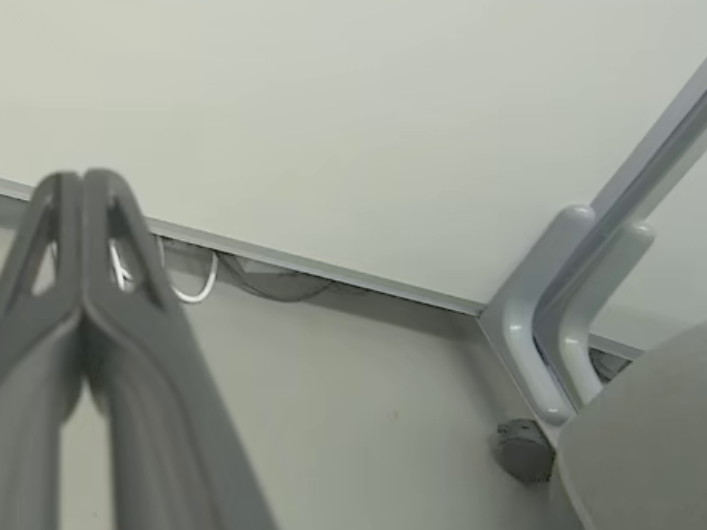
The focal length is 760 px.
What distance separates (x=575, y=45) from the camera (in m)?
0.797

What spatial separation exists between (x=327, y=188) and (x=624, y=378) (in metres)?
0.311

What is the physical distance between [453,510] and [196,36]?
1.727 feet

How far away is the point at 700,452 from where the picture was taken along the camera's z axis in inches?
26.16

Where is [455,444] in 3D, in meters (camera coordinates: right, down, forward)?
(0.100, 0.188, 0.917)

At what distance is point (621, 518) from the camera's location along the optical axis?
2.309 feet

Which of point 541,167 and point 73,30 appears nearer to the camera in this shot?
point 73,30

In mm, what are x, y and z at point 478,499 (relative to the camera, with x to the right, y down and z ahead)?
(115, 232, 875)

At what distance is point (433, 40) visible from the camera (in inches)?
29.78

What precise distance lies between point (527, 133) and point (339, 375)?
328mm

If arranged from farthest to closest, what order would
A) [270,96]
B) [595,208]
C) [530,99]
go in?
[595,208]
[530,99]
[270,96]

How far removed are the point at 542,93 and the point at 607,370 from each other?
1.438 ft

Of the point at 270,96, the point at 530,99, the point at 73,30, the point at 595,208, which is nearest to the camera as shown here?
the point at 73,30

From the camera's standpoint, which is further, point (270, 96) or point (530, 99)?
point (530, 99)

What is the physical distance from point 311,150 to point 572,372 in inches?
16.60

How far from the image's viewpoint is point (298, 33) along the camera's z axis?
0.714 metres

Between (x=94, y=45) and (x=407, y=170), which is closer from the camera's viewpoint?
(x=94, y=45)

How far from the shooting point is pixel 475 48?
2.535 feet

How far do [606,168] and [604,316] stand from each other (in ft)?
0.751

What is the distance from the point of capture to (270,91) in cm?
75.0

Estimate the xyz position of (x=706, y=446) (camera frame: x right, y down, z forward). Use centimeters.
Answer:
(24.2, 12.4, 66.2)

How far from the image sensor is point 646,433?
2.324 ft

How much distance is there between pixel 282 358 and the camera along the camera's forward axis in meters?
0.881
